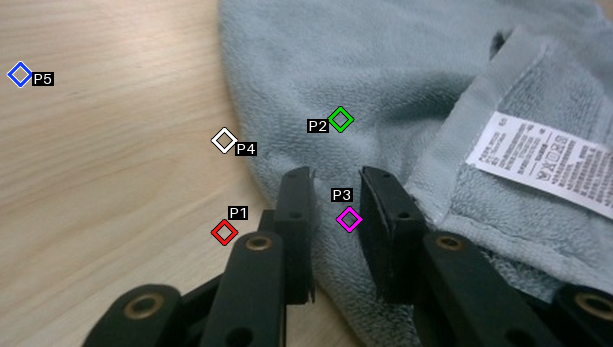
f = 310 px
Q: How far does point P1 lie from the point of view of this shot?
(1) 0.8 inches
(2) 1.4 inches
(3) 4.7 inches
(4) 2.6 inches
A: 3
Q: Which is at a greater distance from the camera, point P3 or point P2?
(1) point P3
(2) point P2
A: 2
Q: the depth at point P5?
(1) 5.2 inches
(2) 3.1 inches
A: 1
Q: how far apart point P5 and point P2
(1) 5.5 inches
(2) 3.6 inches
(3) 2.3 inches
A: 1
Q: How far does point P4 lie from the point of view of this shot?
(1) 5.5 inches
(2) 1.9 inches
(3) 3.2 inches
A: 1
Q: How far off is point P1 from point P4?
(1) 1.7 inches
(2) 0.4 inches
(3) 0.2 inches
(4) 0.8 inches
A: 1
